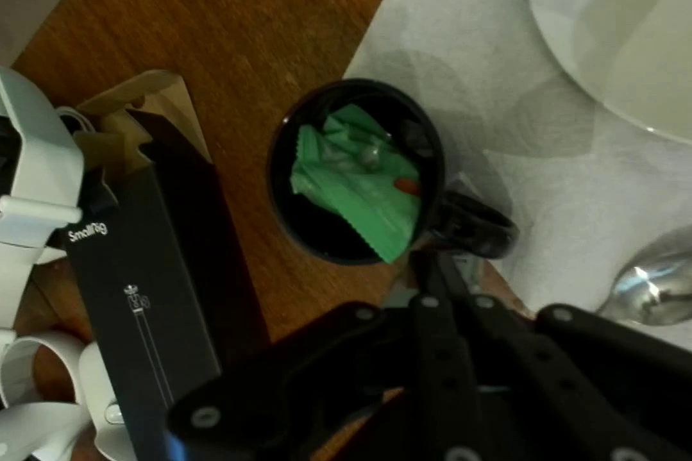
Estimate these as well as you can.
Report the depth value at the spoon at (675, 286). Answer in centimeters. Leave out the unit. 23.8
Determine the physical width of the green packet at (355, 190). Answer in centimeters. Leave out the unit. 7.2
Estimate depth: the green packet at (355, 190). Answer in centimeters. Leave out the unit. 21.4
